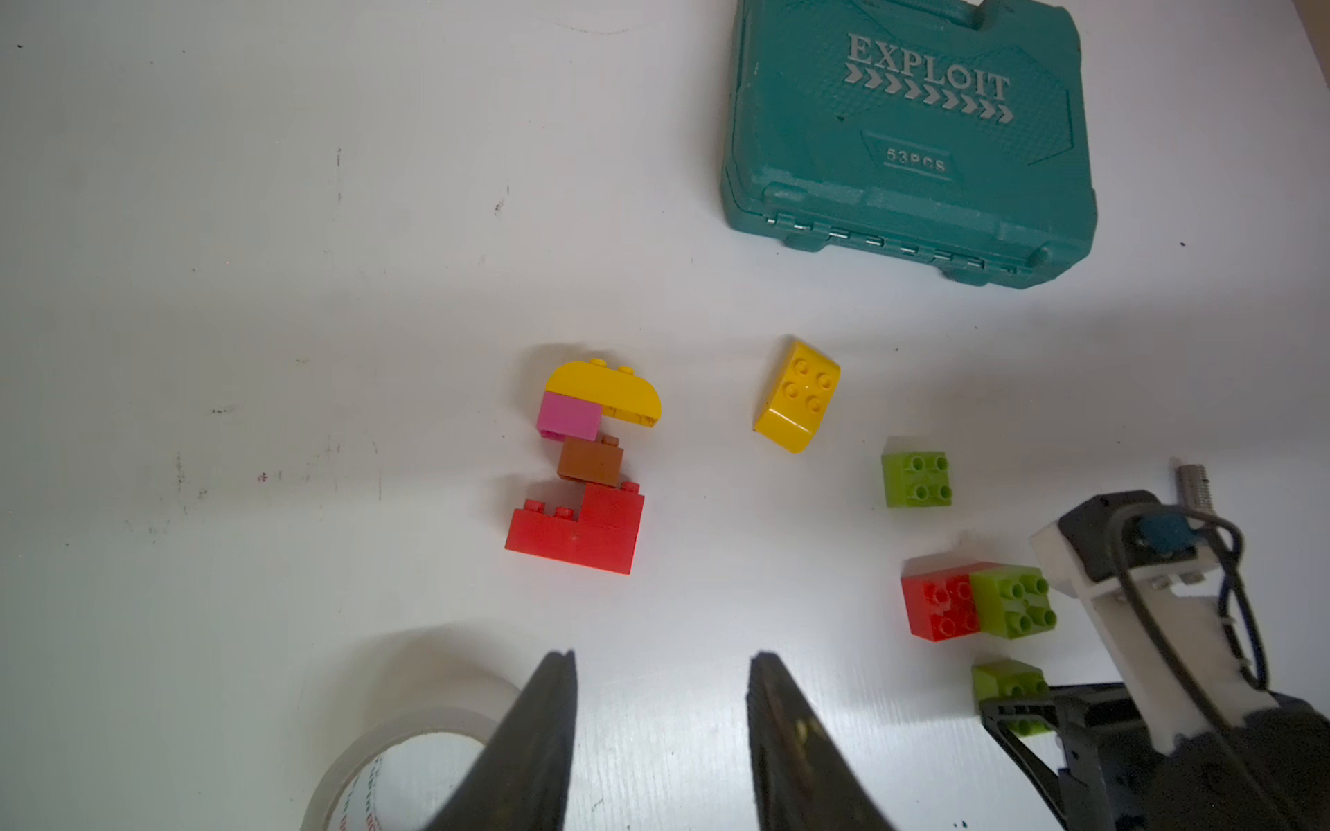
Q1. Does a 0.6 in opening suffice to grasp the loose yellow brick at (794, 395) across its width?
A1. No.

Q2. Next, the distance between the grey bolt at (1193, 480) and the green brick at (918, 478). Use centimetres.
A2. They're about 22.0 cm apart.

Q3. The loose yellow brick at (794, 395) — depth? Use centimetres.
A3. It's 27.7 cm away.

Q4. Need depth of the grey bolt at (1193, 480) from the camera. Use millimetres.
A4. Somewhere near 325 mm.

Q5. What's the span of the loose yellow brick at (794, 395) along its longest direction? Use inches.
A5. It comes to about 2.3 in.

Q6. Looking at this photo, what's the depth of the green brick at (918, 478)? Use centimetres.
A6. Roughly 28.3 cm from the viewpoint.

